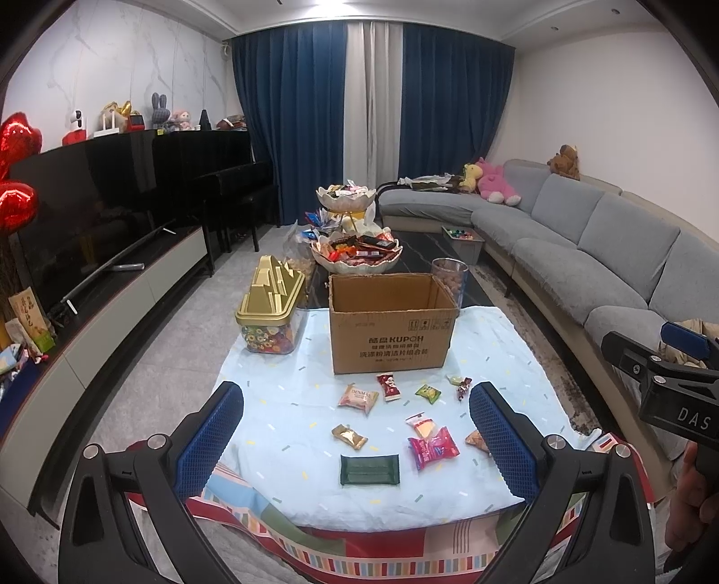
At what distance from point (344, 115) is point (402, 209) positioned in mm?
1237

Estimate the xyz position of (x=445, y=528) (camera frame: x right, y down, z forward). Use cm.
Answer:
(15.4, 38.8, 34.4)

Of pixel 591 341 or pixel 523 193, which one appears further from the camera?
pixel 523 193

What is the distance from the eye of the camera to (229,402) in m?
0.094

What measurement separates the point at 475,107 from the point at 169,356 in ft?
11.041

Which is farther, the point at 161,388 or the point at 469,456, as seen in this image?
the point at 161,388

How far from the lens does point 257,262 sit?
2047 mm

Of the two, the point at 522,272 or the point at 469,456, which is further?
the point at 522,272

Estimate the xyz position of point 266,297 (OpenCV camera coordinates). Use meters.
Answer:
(-0.182, -0.016, 0.540)

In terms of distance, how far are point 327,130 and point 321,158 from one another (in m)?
0.306

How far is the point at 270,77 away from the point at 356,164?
4.475 ft

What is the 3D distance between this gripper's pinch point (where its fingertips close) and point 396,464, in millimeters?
329

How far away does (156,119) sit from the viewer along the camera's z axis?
47.43 inches

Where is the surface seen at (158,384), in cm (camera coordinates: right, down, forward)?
(-88.8, 35.6, 97.5)

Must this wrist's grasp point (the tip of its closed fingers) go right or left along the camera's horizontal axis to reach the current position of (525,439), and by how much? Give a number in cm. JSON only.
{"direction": "right", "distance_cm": 5.2}

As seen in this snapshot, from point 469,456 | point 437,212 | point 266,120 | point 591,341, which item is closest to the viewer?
point 469,456

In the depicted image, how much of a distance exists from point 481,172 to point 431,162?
54.3 centimetres

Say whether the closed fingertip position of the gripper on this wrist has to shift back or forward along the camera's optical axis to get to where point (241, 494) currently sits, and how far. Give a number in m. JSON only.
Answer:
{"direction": "forward", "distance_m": 0.162}

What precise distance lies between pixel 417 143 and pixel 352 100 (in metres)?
0.812

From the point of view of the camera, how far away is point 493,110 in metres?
2.187

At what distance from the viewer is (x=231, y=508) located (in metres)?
0.263

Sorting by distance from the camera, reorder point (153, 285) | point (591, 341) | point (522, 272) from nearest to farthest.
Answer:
point (591, 341), point (153, 285), point (522, 272)

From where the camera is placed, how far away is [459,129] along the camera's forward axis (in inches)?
92.50

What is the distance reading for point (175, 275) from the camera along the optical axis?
1.389 meters

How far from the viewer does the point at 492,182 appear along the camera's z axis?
2.198 metres

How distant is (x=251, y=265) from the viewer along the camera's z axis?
2007mm

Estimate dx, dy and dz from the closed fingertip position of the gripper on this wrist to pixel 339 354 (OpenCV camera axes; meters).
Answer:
(-0.032, 0.057, 0.385)
